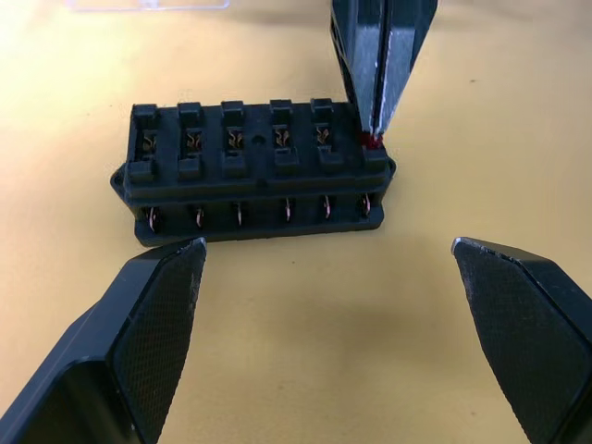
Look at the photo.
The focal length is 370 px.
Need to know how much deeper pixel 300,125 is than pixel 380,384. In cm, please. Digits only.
2.1

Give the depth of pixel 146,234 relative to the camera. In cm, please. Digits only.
12.9

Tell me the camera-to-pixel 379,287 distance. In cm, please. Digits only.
13.1

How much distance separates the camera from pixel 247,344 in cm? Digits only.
12.1

